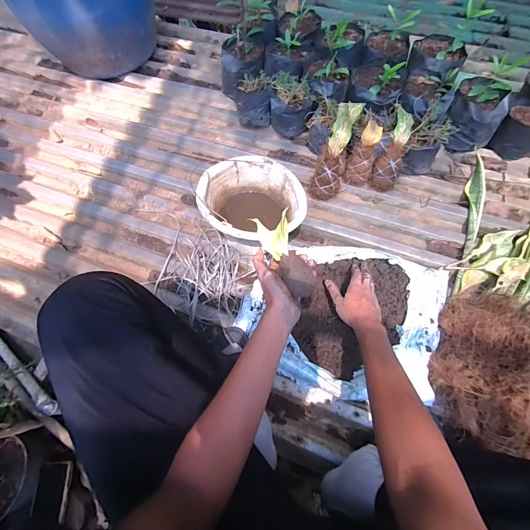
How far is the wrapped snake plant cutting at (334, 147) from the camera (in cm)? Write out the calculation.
Opposite edges: (352, 103), (319, 200)
True size: about 28.9 cm
Size in pixels = sqrt((352 - 319)^2 + (200 - 103)^2) = 102 px
Focal length: about 300 px
Depth = focal length * true size / size in pixels = 300 * 28.9 / 102 = 85.0 cm
